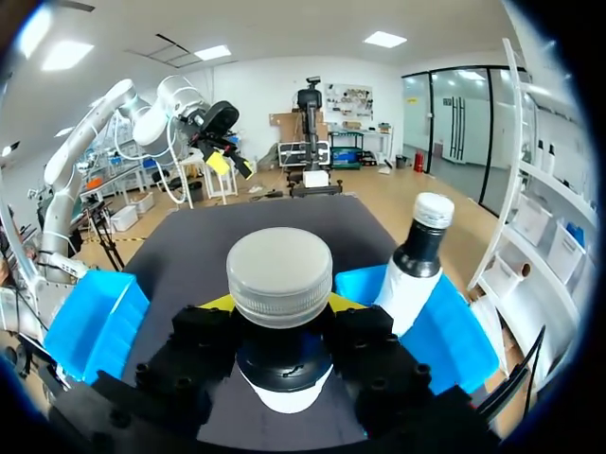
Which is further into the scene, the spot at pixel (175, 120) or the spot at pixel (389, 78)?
The spot at pixel (389, 78)

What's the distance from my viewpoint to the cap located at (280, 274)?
2.9 inches

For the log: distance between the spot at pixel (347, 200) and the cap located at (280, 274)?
24.0 inches

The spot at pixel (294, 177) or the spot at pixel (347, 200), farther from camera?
The spot at pixel (294, 177)

